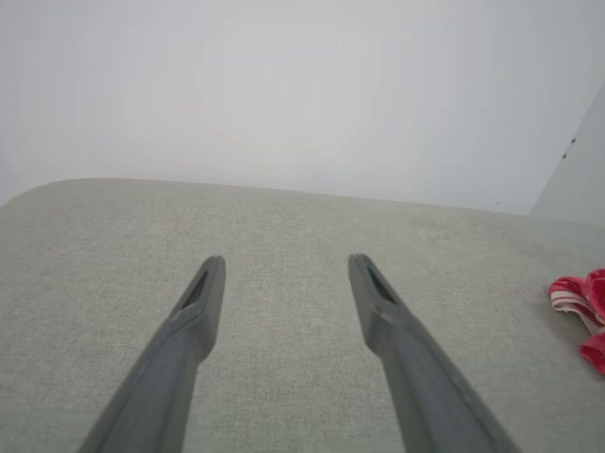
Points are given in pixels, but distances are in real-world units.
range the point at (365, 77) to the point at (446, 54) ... 160 mm.
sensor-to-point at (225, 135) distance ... 619 mm.
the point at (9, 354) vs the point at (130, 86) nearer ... The point at (9, 354).
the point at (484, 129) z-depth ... 679 mm.
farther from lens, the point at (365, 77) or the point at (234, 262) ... The point at (365, 77).
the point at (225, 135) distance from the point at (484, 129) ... 558 mm.
